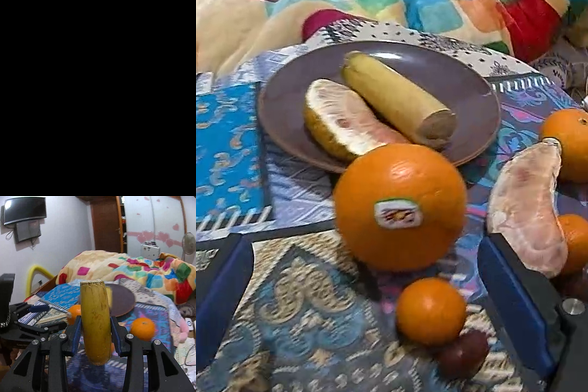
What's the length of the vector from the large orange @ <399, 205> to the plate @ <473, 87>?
roughly 187 mm

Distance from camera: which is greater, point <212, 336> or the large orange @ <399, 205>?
Looks like the large orange @ <399, 205>.

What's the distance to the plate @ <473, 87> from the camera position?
The depth is 282 mm.

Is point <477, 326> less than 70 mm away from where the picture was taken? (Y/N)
N

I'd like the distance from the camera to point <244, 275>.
Maybe 100 mm.

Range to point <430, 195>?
Estimated at 145 mm.

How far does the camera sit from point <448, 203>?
Depth: 150 mm.

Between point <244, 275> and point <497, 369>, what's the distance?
It's about 127 mm.

